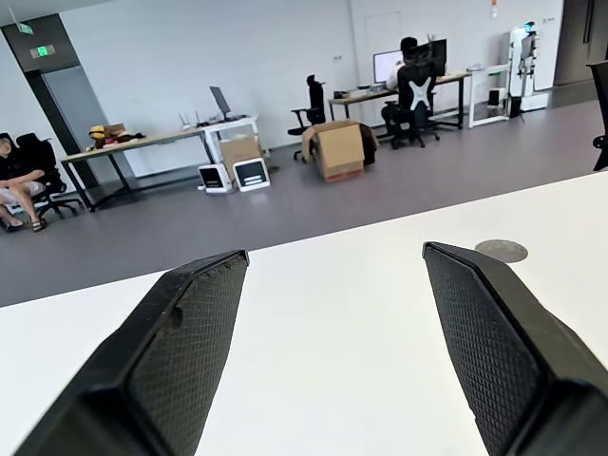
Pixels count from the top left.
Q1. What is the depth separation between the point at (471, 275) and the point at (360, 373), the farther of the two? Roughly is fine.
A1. 7 in

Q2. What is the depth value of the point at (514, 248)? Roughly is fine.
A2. 15 in

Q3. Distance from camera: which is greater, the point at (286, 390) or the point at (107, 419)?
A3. the point at (286, 390)

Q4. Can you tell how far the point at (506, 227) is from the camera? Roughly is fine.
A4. 16 in

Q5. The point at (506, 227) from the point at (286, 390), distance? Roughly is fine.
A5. 14 in

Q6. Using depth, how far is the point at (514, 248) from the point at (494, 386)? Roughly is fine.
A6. 15 in

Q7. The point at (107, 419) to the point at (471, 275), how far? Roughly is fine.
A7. 3 in

